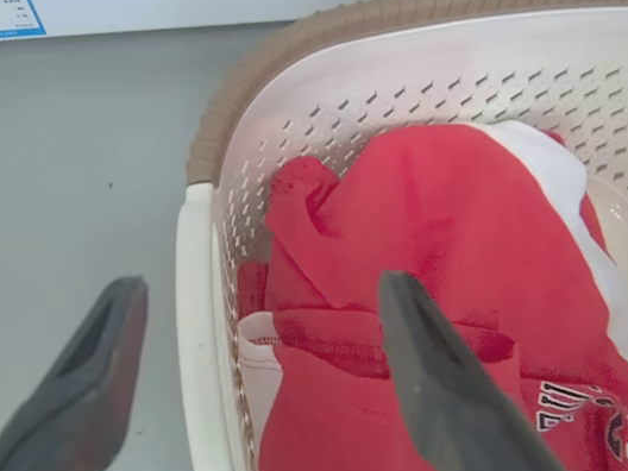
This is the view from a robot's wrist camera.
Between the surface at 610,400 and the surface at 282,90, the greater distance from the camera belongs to the surface at 610,400.
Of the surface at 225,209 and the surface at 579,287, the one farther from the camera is the surface at 579,287.
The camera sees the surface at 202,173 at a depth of 0.167 m.
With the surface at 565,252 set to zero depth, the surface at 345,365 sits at -0.044 m.
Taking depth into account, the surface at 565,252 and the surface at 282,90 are 0.150 m apart.
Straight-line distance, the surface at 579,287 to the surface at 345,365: 0.119 m.
